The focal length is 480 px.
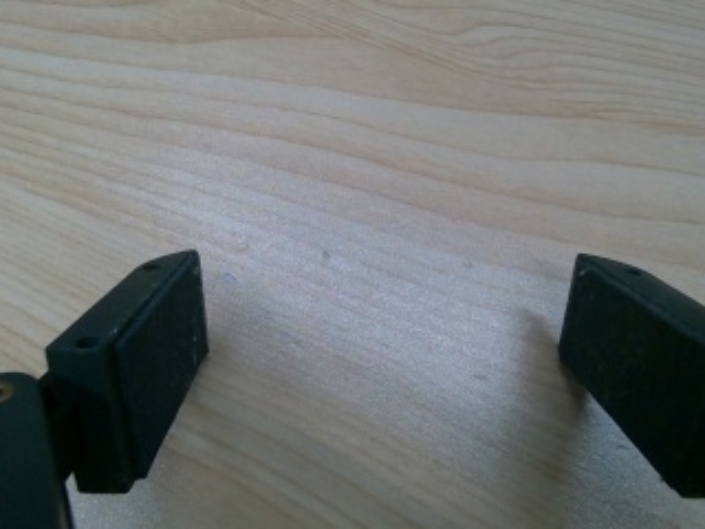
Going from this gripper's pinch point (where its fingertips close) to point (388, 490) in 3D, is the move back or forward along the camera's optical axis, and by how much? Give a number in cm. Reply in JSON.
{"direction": "back", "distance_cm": 2.2}

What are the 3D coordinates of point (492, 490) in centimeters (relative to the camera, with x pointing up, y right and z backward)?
(-4.3, 2.7, -9.1)

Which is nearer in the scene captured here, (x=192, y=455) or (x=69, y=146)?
(x=192, y=455)

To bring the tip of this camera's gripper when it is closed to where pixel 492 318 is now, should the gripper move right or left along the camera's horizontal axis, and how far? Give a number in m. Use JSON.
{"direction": "right", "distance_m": 0.024}

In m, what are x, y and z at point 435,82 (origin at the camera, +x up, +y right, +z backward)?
(0.053, 0.024, -0.139)

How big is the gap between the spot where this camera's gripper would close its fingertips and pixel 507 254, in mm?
31

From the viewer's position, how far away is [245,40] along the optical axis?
5.77 inches

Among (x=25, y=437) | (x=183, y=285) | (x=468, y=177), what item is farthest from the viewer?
(x=468, y=177)

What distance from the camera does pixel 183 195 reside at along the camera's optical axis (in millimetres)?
120

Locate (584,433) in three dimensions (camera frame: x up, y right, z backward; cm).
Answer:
(-3.4, 4.6, -9.6)

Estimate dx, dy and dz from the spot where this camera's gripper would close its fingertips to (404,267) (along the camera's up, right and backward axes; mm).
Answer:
(6, 5, 1)

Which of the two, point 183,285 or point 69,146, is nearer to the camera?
point 183,285

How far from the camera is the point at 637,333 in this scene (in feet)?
0.230

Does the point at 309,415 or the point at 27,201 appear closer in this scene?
the point at 309,415

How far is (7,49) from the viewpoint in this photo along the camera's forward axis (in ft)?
0.472

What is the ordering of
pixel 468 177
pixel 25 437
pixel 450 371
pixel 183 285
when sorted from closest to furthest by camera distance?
pixel 25 437 → pixel 183 285 → pixel 450 371 → pixel 468 177

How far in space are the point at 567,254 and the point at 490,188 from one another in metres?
0.025

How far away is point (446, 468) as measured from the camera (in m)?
0.092

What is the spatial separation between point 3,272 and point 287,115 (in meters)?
0.080

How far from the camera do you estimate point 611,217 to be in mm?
119

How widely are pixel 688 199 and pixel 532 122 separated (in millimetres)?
44

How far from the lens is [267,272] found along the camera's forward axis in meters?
0.111

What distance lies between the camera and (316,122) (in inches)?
5.19

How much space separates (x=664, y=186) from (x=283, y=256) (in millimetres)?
99

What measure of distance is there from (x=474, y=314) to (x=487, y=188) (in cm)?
3.5

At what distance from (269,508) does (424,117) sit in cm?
10.3

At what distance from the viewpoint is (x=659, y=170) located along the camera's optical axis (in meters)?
0.126
